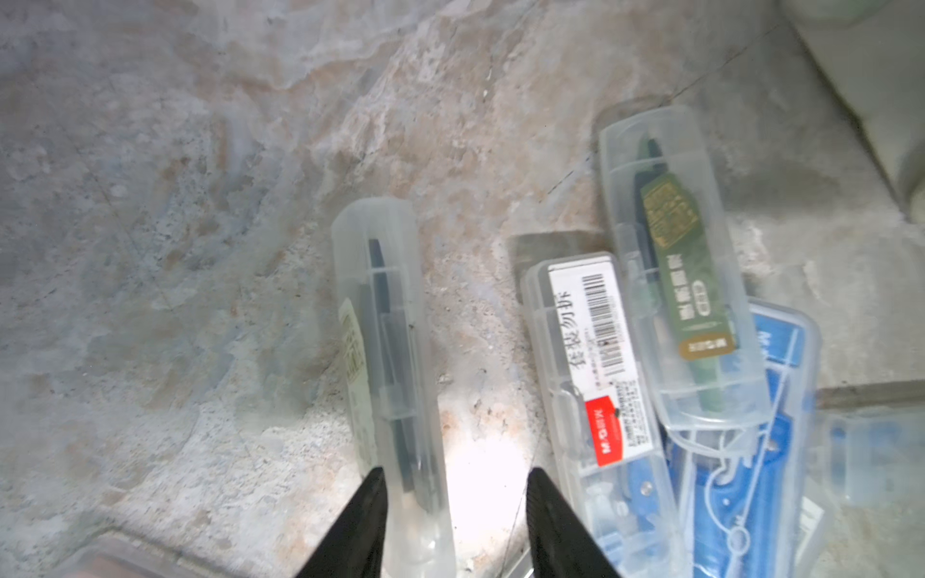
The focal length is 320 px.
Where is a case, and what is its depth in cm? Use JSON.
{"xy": [689, 306], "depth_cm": 13.7}
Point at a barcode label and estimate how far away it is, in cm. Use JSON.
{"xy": [586, 292], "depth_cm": 13.5}
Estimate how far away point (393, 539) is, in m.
0.13
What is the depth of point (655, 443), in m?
0.14
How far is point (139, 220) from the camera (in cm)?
13.0
